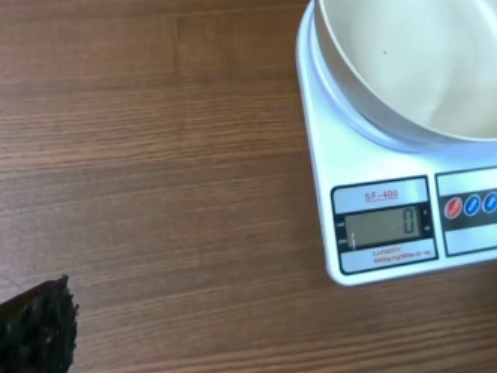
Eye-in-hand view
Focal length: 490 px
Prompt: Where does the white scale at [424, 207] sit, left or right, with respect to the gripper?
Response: right

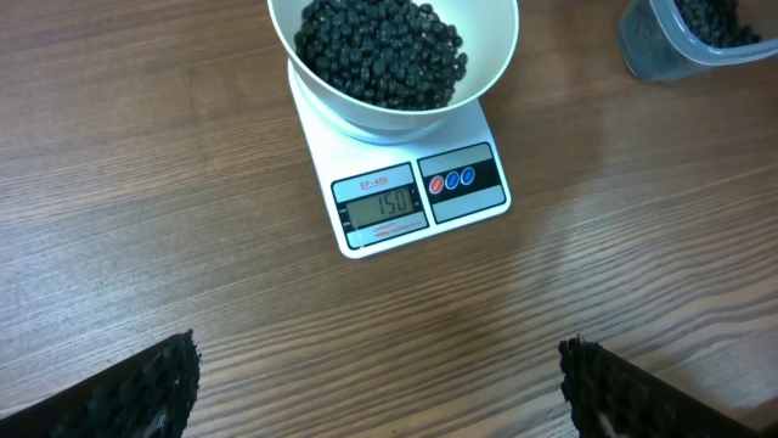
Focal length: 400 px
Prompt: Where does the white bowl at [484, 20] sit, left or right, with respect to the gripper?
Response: right

